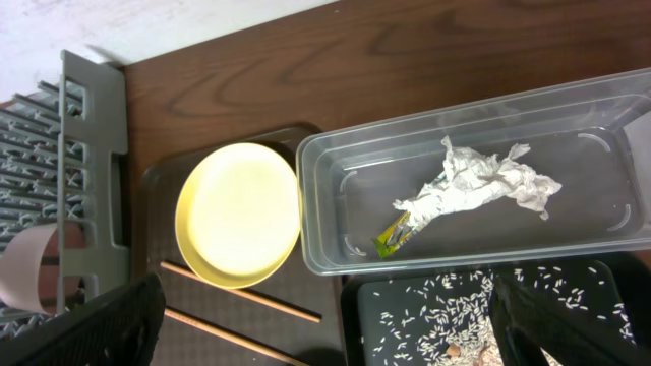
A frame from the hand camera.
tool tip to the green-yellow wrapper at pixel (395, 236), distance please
The green-yellow wrapper at pixel (395, 236) is located 10.0 inches from the end effector's fingertips.
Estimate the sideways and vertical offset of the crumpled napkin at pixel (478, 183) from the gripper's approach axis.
The sideways and vertical offset from the gripper's axis to the crumpled napkin at pixel (478, 183) is 5.8 inches right and 2.4 inches down.
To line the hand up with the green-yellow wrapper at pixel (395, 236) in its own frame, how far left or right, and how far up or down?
To center the green-yellow wrapper at pixel (395, 236) on the tool axis, the gripper moves 2.9 inches right and 4.7 inches down.
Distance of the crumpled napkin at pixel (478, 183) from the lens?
Measured from the camera, the crumpled napkin at pixel (478, 183) is 12.3 inches away.
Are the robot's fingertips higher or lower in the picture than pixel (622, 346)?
The robot's fingertips are higher in the picture.
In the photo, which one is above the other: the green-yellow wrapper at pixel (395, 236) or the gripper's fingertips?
In the photo, the green-yellow wrapper at pixel (395, 236) is above the gripper's fingertips.
